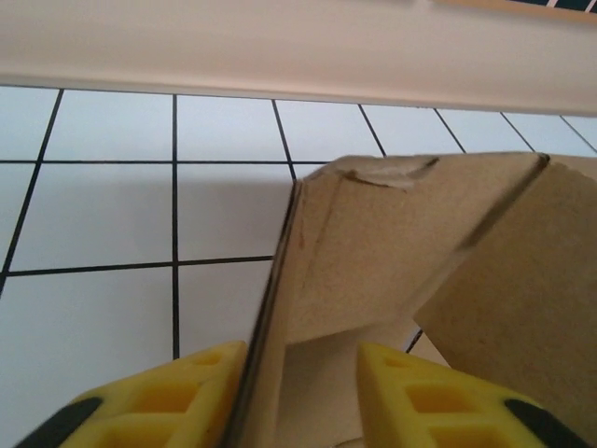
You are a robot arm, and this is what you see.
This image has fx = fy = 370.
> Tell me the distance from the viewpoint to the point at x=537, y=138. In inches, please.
17.6 inches.
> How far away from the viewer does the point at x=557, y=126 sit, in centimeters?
47.9 centimeters.
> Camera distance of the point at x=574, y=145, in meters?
0.455 meters.
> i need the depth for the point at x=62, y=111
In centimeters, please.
31.9 centimeters.
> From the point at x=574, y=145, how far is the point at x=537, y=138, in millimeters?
51 millimeters.
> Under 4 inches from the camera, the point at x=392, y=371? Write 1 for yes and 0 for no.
1
